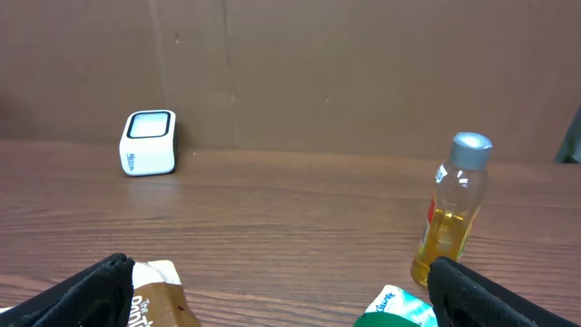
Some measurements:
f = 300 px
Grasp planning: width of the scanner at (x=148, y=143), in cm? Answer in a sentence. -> The physical width of the scanner at (x=148, y=143) comes out to 9.2 cm.
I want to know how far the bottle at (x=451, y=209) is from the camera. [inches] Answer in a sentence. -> The bottle at (x=451, y=209) appears at a camera distance of 10.9 in.
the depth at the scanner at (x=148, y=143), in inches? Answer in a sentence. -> In camera coordinates, the scanner at (x=148, y=143) has a depth of 20.1 in.
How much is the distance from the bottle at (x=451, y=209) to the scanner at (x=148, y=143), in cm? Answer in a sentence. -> The direct distance between the bottle at (x=451, y=209) and the scanner at (x=148, y=143) works out to 46.7 cm.
